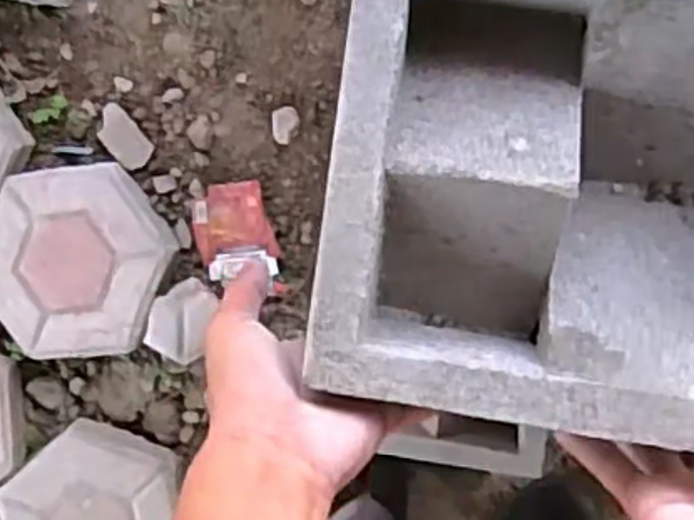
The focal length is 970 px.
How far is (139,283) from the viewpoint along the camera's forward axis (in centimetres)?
99.6

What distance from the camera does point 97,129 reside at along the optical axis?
1.027 meters

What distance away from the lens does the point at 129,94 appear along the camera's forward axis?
3.341ft

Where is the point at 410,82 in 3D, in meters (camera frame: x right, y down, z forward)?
(0.027, -0.079, 0.440)

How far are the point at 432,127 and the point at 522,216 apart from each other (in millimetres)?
53

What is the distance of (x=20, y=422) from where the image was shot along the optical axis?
1.051m

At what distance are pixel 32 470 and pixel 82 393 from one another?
0.321ft

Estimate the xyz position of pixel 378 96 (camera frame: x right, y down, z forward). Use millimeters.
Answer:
(12, -69, 410)

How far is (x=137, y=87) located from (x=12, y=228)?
0.661ft

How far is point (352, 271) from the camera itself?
419mm

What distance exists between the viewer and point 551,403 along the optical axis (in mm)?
426

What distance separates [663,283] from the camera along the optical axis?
1.477 ft

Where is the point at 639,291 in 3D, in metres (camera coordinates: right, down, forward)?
(0.125, 0.013, 0.448)

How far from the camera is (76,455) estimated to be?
1028 millimetres

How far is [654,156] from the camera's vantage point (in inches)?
18.10

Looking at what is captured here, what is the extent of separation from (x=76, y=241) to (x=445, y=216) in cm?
64.3

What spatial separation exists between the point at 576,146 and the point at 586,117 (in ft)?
0.064

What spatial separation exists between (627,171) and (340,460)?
188 millimetres
